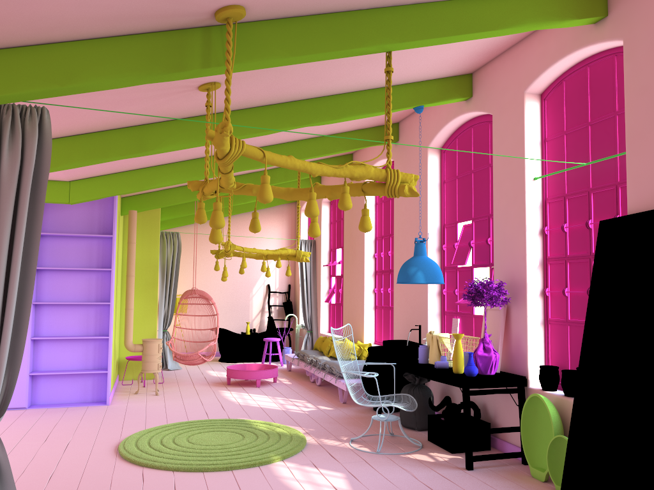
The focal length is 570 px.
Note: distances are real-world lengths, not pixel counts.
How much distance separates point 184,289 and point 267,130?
333 inches

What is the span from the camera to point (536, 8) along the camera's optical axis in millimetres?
4380

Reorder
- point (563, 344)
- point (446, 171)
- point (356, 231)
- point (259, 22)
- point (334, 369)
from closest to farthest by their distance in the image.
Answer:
point (259, 22)
point (563, 344)
point (446, 171)
point (334, 369)
point (356, 231)

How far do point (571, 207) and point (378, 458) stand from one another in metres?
2.99

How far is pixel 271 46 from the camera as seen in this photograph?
372 centimetres

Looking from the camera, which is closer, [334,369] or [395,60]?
[395,60]

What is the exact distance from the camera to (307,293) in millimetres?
12505

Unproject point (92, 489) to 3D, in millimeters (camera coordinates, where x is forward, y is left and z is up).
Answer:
(4518, 1867, -1902)

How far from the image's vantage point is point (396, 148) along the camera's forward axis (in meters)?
8.52

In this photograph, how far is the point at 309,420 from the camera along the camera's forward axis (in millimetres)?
6992

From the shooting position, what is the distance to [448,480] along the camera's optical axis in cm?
483

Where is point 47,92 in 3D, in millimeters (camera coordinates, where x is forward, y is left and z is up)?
(3352, 1654, 940)

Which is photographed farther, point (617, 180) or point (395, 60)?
point (395, 60)

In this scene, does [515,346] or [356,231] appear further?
[356,231]

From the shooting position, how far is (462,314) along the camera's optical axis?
6.97 m

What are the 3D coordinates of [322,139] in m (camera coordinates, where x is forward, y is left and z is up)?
(8.08, 0.06, 1.60)

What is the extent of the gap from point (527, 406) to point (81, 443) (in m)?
4.44

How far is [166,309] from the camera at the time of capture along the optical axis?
11.4 meters

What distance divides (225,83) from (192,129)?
221 centimetres

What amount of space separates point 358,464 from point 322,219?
7471 millimetres

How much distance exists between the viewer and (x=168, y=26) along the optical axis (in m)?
3.48

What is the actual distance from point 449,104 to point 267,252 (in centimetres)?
384

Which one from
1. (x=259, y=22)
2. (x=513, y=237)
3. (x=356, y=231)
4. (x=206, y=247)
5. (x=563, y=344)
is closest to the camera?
(x=259, y=22)
